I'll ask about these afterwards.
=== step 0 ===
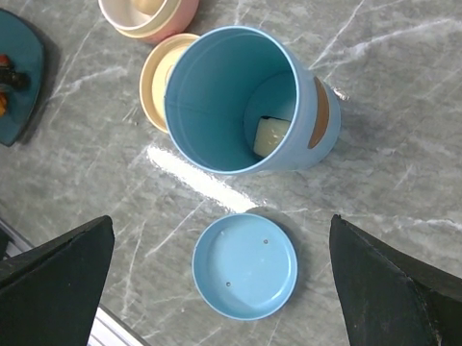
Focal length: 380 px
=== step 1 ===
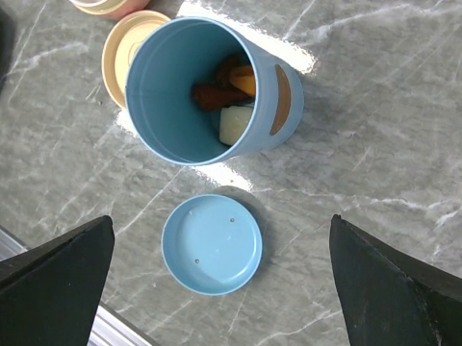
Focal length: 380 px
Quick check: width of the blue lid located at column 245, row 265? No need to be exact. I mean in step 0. 0.11 m.
